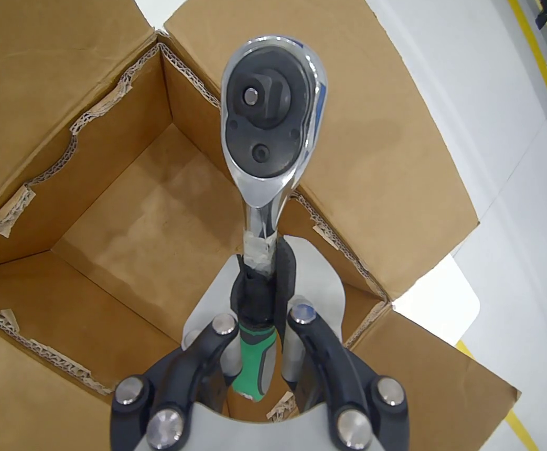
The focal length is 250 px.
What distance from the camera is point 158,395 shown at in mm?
61

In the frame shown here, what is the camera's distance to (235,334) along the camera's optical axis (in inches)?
3.12

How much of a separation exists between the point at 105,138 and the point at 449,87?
5.102 feet

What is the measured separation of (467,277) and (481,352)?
0.543 meters

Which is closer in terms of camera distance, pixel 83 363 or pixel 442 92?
pixel 83 363

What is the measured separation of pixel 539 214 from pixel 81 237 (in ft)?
7.546

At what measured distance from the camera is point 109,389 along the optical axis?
0.194m

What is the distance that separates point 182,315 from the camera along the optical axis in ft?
1.122

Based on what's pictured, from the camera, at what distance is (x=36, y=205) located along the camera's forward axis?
0.200 metres

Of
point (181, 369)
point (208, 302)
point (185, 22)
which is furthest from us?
point (185, 22)

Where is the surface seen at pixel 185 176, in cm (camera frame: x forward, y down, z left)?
(33.0, -6.2, 11.4)

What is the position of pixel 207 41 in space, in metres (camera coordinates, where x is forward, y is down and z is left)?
(0.183, -0.131, 0.047)

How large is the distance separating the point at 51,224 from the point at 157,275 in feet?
0.415

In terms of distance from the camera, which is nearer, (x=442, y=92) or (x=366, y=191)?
(x=366, y=191)

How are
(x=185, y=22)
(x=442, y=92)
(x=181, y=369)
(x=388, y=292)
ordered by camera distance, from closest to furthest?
(x=181, y=369), (x=185, y=22), (x=388, y=292), (x=442, y=92)

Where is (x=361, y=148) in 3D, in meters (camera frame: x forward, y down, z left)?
(0.217, -0.065, -0.074)

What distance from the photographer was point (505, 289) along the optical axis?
1473 millimetres

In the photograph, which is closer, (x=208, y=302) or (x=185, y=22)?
(x=208, y=302)

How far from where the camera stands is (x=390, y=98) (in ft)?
0.702

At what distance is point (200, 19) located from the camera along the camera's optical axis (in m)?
0.179

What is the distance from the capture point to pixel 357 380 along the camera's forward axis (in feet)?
0.211

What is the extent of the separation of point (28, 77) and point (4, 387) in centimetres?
20.9

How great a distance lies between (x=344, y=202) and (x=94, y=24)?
21.3 centimetres
